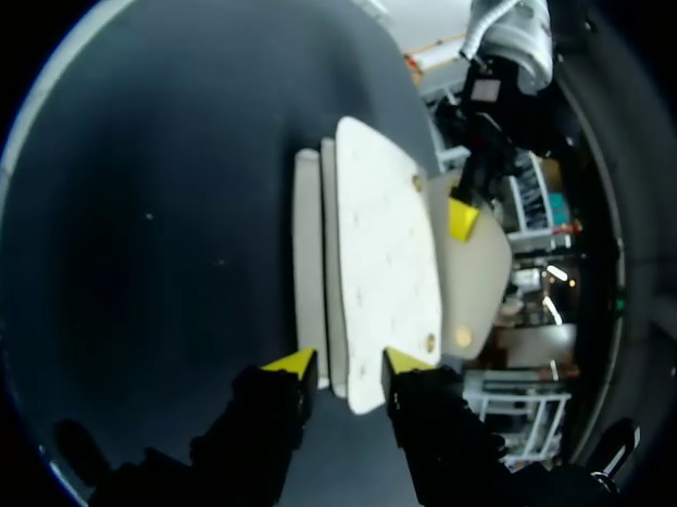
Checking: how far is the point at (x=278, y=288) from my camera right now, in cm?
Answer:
15.9 cm
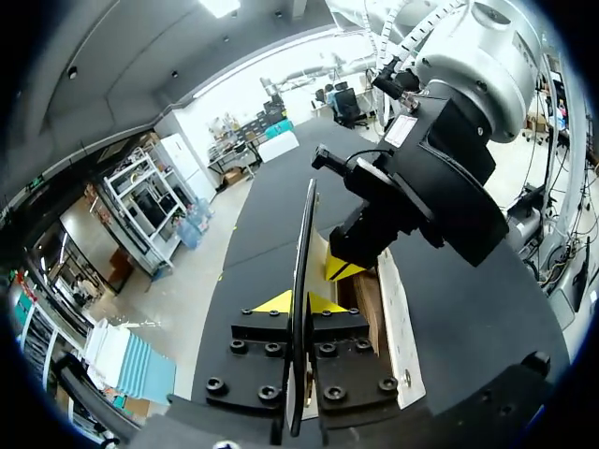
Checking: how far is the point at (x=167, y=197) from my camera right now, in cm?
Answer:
343.2 cm
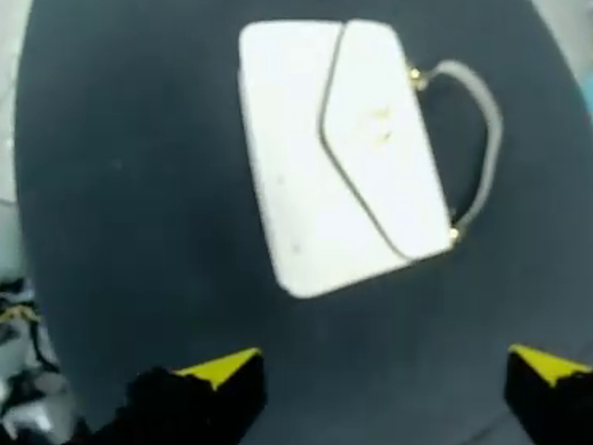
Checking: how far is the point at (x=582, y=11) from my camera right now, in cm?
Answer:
126.9 cm
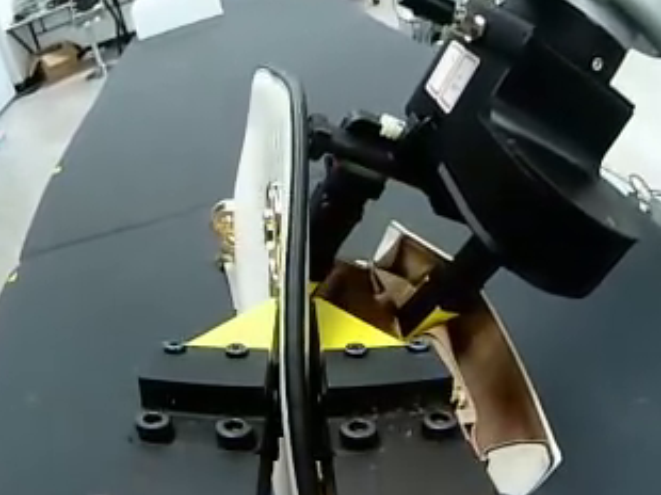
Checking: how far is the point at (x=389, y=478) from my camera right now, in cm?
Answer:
7.3 cm
